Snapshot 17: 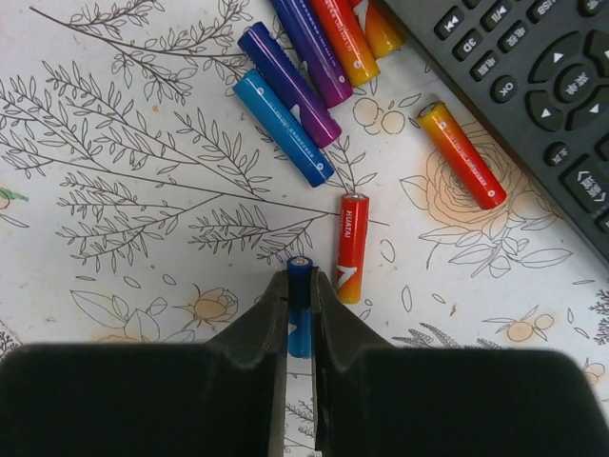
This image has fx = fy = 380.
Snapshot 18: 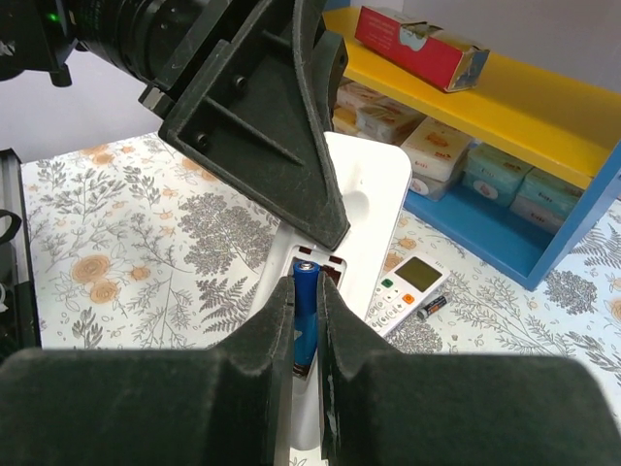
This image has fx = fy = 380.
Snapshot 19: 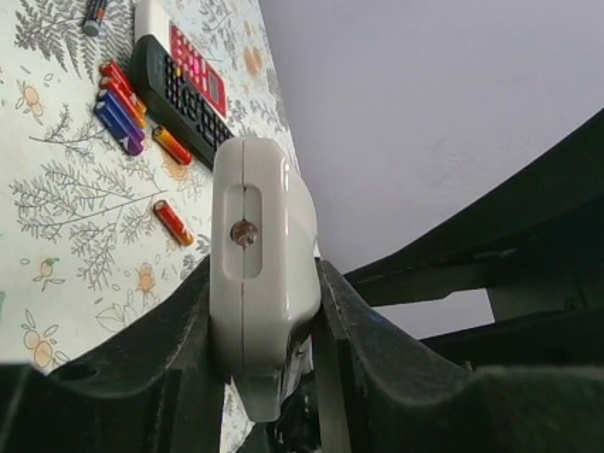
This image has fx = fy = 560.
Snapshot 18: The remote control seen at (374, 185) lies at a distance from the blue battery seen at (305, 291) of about 2.1 inches.
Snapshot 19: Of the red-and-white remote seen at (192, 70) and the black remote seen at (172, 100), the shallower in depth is the black remote.
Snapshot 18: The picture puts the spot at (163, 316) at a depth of 14.7 inches.
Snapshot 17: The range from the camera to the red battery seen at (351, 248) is 5.4 inches.
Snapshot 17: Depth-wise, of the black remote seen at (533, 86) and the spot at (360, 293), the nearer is the black remote seen at (533, 86).
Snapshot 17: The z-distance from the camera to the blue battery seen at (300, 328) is 6.0 inches.
